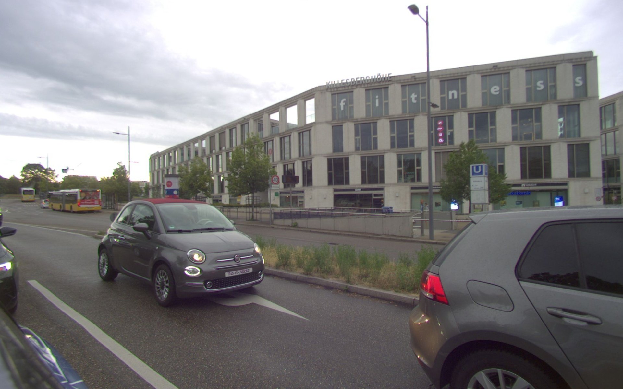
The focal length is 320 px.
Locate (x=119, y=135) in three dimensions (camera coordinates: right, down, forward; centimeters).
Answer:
(-2249, -677, 3898)

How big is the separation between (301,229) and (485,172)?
11.0m

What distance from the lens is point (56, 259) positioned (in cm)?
817

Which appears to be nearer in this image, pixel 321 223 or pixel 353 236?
pixel 353 236

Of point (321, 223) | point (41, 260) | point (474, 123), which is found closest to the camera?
point (41, 260)

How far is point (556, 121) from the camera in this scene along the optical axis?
33.2 m

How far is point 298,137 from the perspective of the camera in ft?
144

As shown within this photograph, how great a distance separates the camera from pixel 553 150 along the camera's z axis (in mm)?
33195

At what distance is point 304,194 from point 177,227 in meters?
37.4

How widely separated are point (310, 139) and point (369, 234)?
1089 inches

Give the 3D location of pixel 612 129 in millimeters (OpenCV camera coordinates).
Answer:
(43992, -8917, 46525)

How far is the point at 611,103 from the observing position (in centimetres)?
4675

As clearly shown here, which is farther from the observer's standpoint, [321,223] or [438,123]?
[438,123]

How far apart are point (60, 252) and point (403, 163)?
34.3 metres

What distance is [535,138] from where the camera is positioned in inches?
1338

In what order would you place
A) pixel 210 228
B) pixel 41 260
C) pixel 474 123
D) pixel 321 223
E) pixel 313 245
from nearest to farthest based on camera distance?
pixel 210 228 → pixel 41 260 → pixel 313 245 → pixel 321 223 → pixel 474 123

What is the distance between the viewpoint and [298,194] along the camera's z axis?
142 ft

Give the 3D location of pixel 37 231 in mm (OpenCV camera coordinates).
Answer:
(-13816, 1887, 16600)

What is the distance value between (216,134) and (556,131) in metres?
52.2

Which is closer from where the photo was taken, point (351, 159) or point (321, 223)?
point (321, 223)

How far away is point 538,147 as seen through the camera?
34.3 meters

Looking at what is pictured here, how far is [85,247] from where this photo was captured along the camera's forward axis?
10.6 metres

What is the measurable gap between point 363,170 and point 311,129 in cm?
853
